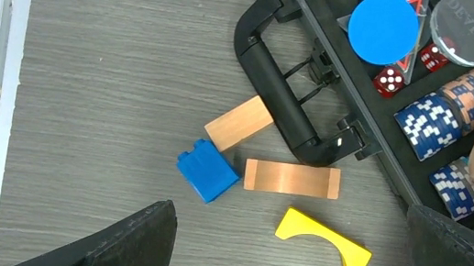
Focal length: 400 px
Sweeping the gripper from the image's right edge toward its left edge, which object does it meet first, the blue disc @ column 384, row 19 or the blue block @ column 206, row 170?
the blue disc
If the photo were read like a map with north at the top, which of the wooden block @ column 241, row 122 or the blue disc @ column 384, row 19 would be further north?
the blue disc
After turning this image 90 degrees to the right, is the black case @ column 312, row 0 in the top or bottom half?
bottom
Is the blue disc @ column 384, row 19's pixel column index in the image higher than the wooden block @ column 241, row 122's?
yes
